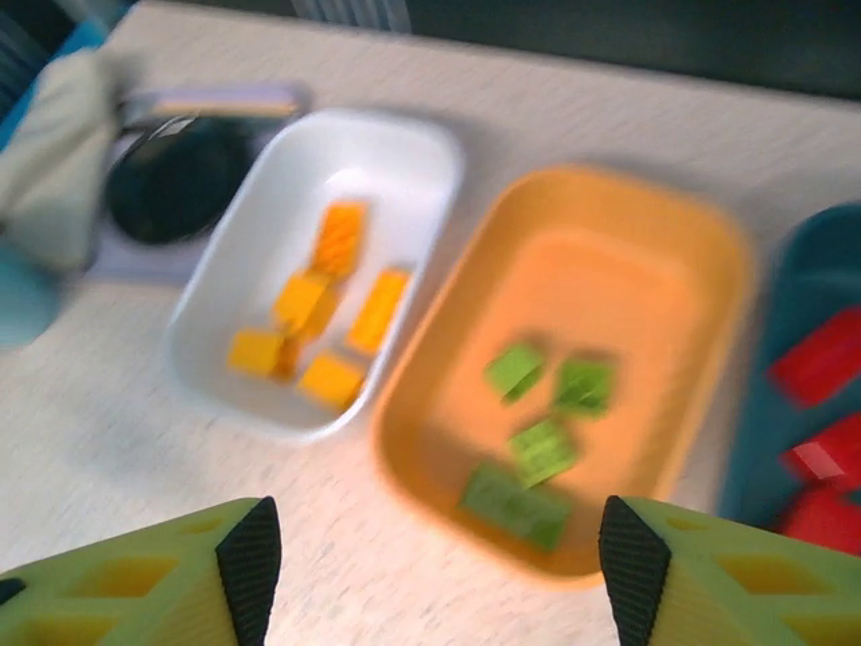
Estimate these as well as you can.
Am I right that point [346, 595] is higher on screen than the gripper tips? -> no
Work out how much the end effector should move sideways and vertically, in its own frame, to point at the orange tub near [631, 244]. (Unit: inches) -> 5.6 right / 1.6 down
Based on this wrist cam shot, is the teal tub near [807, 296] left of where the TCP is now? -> no
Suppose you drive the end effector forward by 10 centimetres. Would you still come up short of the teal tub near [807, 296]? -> yes
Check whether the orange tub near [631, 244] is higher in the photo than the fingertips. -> yes
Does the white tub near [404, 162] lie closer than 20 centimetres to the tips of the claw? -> no
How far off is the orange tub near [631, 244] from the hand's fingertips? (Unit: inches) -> 13.1
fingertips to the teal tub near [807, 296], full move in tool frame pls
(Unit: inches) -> 9.7 right / 2.5 down / 10.0 forward
